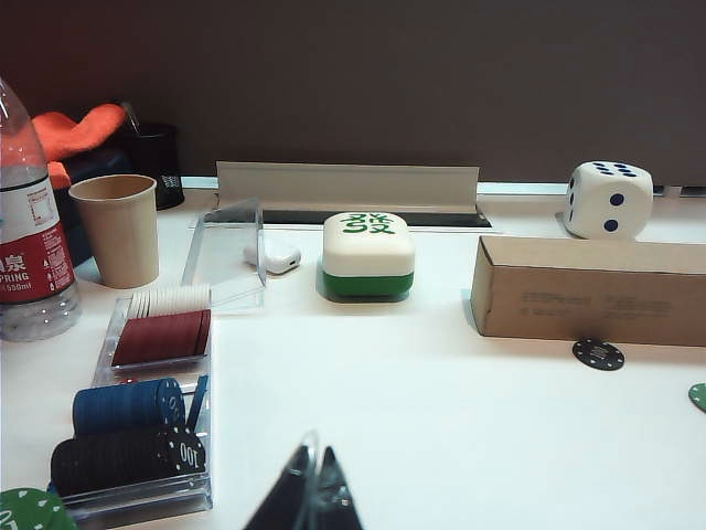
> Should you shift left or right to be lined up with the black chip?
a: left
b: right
b
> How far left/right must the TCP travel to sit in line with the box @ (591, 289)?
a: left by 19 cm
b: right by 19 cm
b
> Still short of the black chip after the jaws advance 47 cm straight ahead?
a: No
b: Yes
a
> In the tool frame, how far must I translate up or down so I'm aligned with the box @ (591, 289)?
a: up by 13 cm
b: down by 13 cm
b
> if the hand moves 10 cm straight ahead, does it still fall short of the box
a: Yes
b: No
a
